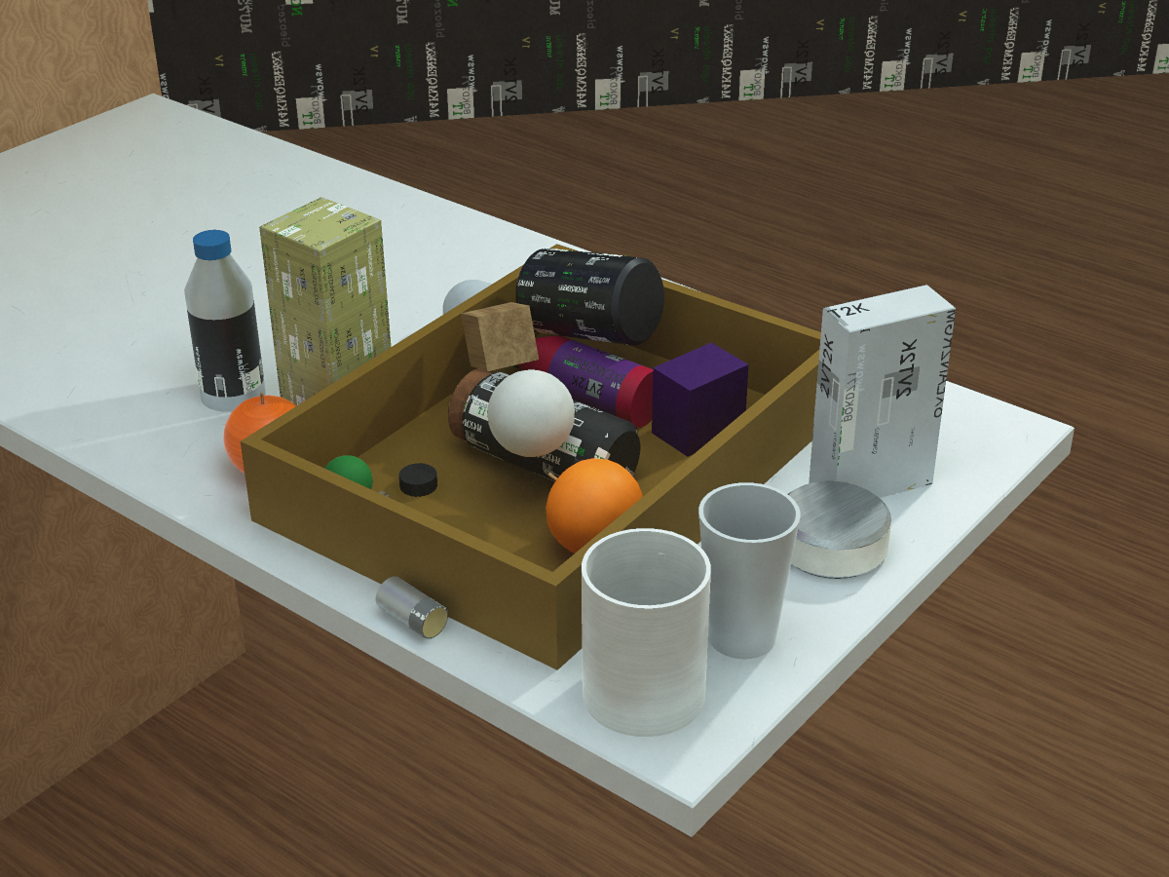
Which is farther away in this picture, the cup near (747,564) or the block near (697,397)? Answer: The block
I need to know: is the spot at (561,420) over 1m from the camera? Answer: Yes
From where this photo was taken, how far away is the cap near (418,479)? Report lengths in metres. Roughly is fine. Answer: 1.4m
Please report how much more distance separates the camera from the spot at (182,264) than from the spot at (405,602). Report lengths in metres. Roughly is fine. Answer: 0.5m
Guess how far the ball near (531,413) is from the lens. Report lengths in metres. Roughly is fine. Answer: 1.3m
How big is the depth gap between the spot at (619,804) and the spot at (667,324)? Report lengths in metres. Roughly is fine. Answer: 0.8m
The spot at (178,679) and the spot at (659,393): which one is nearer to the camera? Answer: The spot at (659,393)
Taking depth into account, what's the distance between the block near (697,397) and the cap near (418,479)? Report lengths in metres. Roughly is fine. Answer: 0.2m
